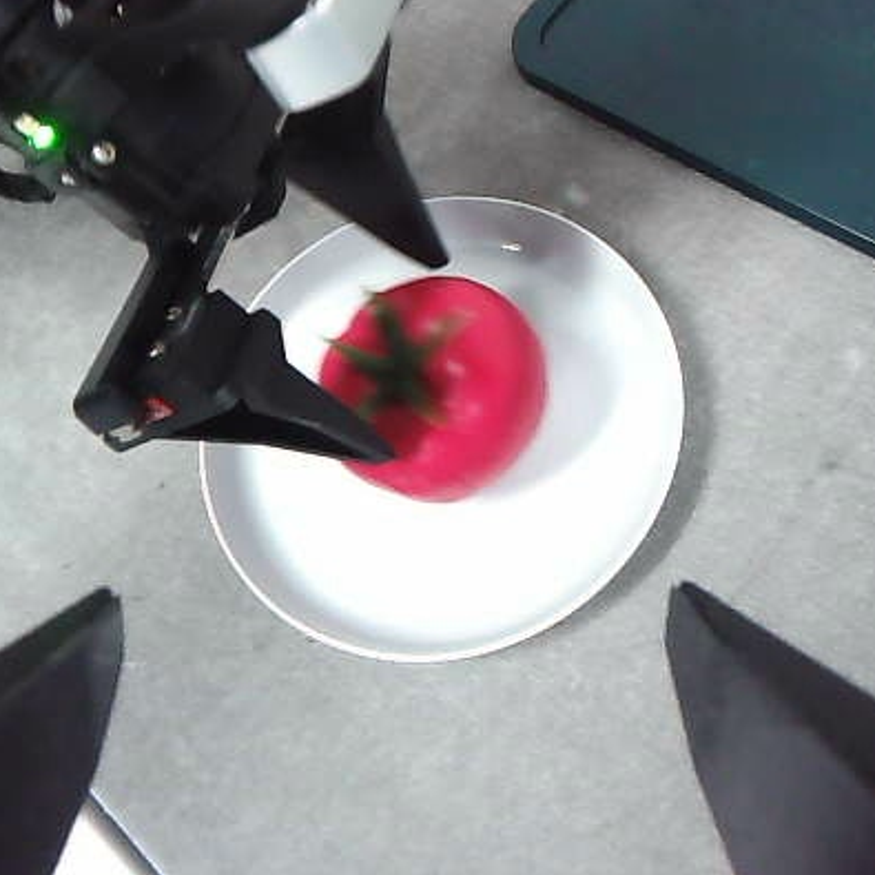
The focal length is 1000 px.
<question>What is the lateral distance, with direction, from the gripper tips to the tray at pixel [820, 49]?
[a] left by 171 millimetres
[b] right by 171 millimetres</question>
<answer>[b]</answer>
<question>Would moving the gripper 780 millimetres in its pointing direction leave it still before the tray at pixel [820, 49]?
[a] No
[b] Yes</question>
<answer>[a]</answer>
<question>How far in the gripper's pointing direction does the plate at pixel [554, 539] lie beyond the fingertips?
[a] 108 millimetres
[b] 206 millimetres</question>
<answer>[b]</answer>
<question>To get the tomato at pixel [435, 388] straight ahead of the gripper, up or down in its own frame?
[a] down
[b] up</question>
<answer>[a]</answer>
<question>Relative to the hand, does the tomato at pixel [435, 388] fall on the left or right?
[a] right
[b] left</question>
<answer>[a]</answer>
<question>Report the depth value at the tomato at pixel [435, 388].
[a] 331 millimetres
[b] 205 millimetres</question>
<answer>[a]</answer>
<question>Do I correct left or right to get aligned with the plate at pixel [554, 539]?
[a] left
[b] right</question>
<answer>[b]</answer>
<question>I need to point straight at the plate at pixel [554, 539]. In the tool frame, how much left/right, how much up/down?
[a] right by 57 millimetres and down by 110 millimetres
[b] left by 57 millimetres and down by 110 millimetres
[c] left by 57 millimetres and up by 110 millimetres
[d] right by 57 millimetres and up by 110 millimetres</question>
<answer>[a]</answer>
